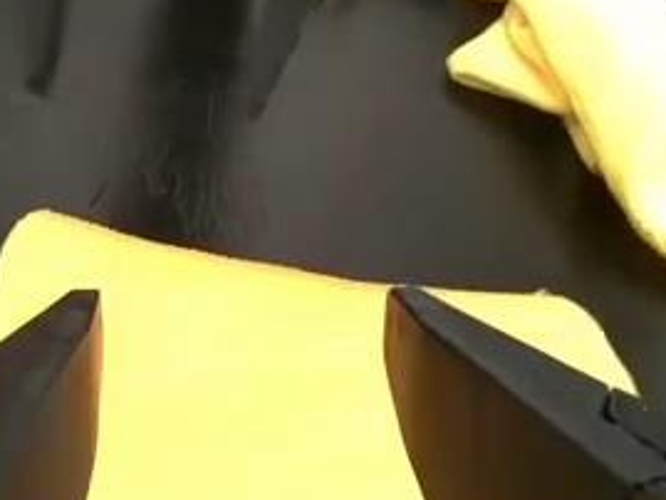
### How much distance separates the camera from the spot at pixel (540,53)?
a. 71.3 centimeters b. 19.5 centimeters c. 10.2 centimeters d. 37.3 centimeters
d.

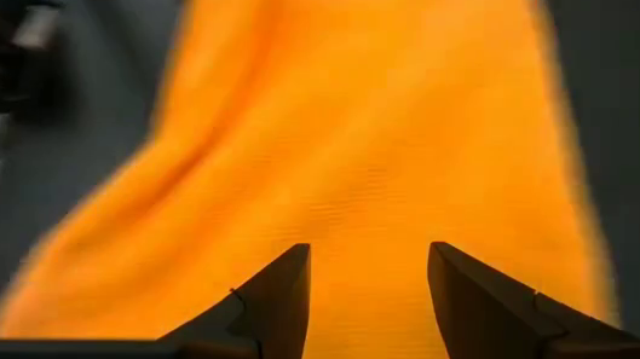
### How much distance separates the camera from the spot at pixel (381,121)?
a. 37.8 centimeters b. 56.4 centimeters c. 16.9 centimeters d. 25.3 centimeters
c.

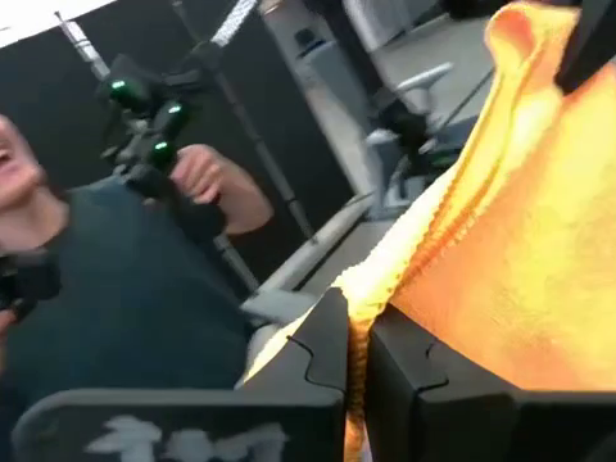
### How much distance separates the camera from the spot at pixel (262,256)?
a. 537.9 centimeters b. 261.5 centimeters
b.

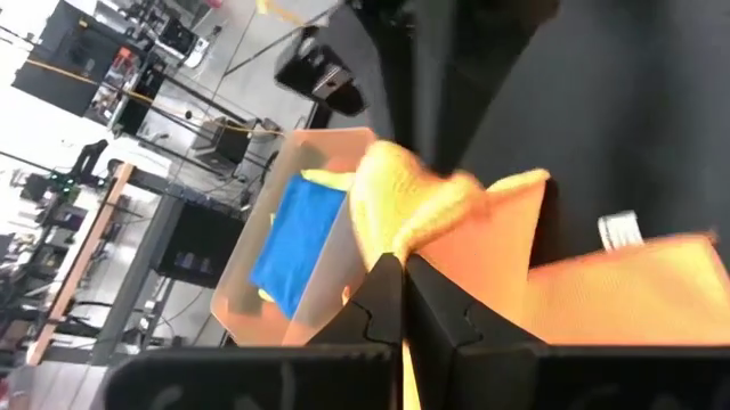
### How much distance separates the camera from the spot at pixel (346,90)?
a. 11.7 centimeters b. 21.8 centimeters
b.

